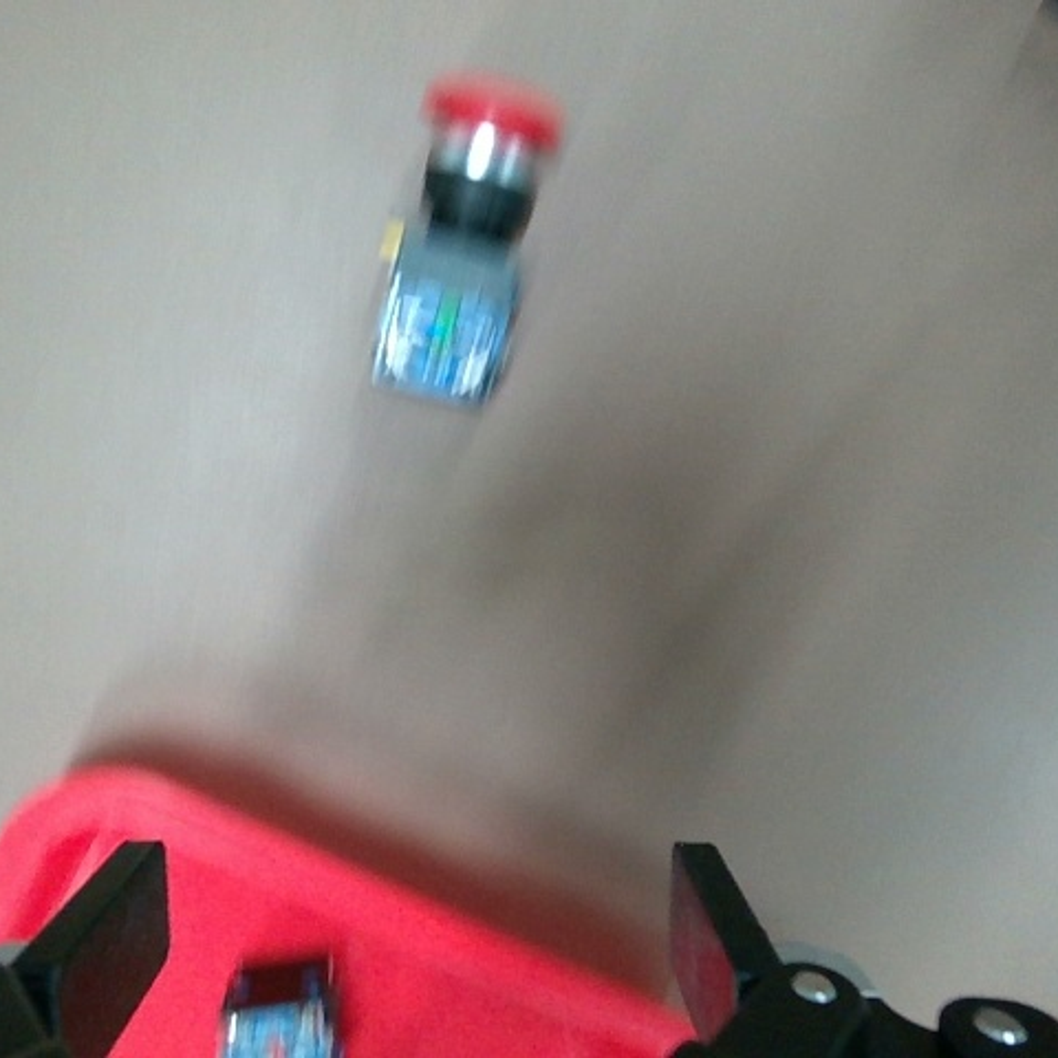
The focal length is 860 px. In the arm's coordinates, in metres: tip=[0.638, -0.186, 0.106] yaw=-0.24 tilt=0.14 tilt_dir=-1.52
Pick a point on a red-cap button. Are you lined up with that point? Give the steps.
Red-cap button: at (516, 109)
Where the gripper would land: (429, 653)
Offset right in the image ≈ 0.028 m
Offset up in the image ≈ 0.157 m
Image right, in the arm's axes = (cos(yaw), sin(yaw)) = (cos(-0.24), sin(-0.24)) = (0.971, -0.238)
Image up, in the arm's axes = (-sin(yaw), cos(yaw)) = (0.238, 0.971)
Move = offset right * image right + offset up * image up = 0.028 * (0.971, -0.238) + 0.157 * (0.238, 0.971) = (0.065, 0.146) m
Goal = tip + move = (0.638, -0.186) + (0.065, 0.146) = (0.703, -0.040) m
Distance to move = sqrt(0.065^2 + 0.146^2) = 0.160 m
Lined up (within 0.02 m)? 0.160 >= 0.02, so no
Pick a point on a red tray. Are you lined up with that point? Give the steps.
Red tray: at (441, 986)
Where the gripper would land: (429, 653)
Offset right in the image ≈ 0.002 m
Offset up in the image ≈ -0.120 m
Image right, in the arm's axes = (cos(yaw), sin(yaw)) = (cos(-0.24), sin(-0.24)) = (0.971, -0.238)
Image up, in the arm's axes = (-sin(yaw), cos(yaw)) = (0.238, 0.971)
Move = offset right * image right + offset up * image up = 0.002 * (0.971, -0.238) + (-0.120) * (0.238, 0.971) = (-0.027, -0.117) m
Goal = tip + move = (0.638, -0.186) + (-0.027, -0.117) = (0.611, -0.303) m
Distance to move = sqrt((-0.027)^2 + (-0.117)^2) = 0.120 m
Lined up (within 0.02 m)? 0.120 >= 0.02, so no
